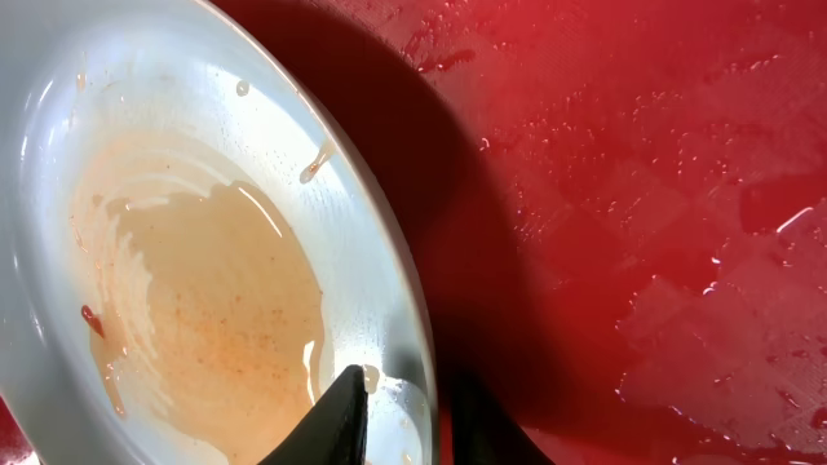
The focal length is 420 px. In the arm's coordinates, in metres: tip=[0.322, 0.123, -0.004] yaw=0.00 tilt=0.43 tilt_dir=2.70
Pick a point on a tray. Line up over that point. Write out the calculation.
Tray: at (620, 194)
Going straight down, the gripper lands at: (408, 384)
Offset right in the picture ~ 0.038 m
Offset up in the picture ~ 0.046 m
Picture right, in the arm's axes = (cos(yaw), sin(yaw)) = (cos(0.00), sin(0.00)) = (1.000, 0.000)
Picture up, in the arm's axes = (-sin(yaw), cos(yaw)) = (0.000, 1.000)
Move = offset right * picture right + offset up * picture up = 0.038 * (1.000, 0.000) + 0.046 * (0.000, 1.000) = (0.038, 0.046) m
New position = tip + move = (0.322, 0.123) + (0.038, 0.046) = (0.360, 0.169) m
Length of the move = sqrt(0.038**2 + 0.046**2) = 0.060 m
Lined up already (within 0.02 m)? 0.060 >= 0.02, so no
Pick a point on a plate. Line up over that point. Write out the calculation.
Plate: at (194, 258)
Going straight down, the gripper lands at: (408, 384)
Offset right in the picture ~ -0.068 m
Offset up in the picture ~ 0.020 m
Picture right, in the arm's axes = (cos(yaw), sin(yaw)) = (cos(0.00), sin(0.00)) = (1.000, 0.000)
Picture up, in the arm's axes = (-sin(yaw), cos(yaw)) = (0.000, 1.000)
Move = offset right * picture right + offset up * picture up = -0.068 * (1.000, 0.000) + 0.020 * (0.000, 1.000) = (-0.068, 0.020) m
New position = tip + move = (0.322, 0.123) + (-0.068, 0.020) = (0.254, 0.143) m
Length of the move = sqrt((-0.068)**2 + 0.020**2) = 0.071 m
Lined up already (within 0.02 m)? 0.071 >= 0.02, so no
